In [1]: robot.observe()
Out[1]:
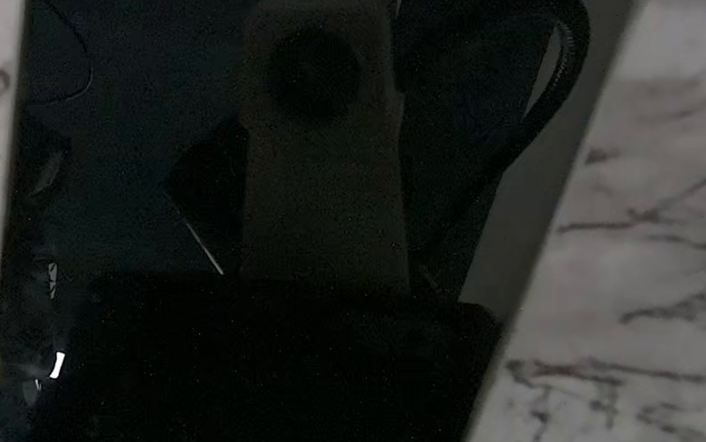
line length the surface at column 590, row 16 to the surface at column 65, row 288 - 7.7 cm
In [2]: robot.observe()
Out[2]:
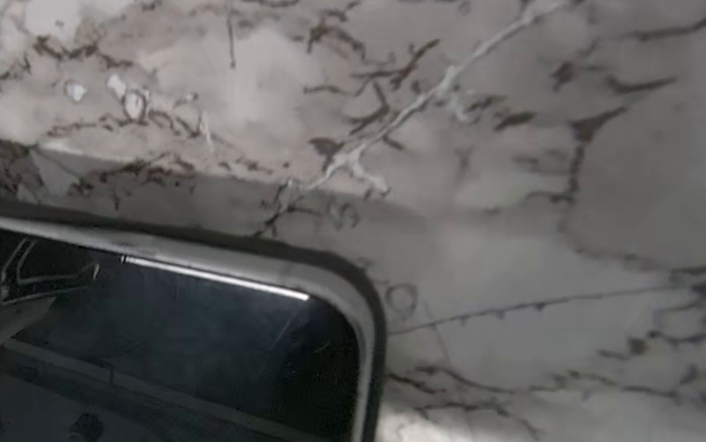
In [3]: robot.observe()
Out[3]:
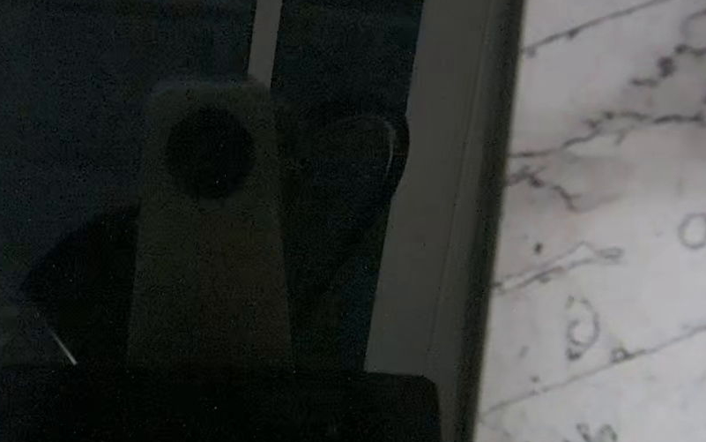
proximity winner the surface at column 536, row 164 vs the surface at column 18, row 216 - the surface at column 18, row 216
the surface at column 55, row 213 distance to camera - 7.4 cm
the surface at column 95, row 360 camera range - 7.7 cm
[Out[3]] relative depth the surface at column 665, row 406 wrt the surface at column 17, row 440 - 4.1 cm
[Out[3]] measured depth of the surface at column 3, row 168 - 7.2 cm
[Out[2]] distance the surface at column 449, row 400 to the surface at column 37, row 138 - 10.1 cm
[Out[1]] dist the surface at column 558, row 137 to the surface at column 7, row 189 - 7.7 cm
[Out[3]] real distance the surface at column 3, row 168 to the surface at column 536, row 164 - 7.9 cm
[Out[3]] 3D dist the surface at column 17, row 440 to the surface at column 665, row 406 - 10.7 cm
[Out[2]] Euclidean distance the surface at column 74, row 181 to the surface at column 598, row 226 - 10.1 cm
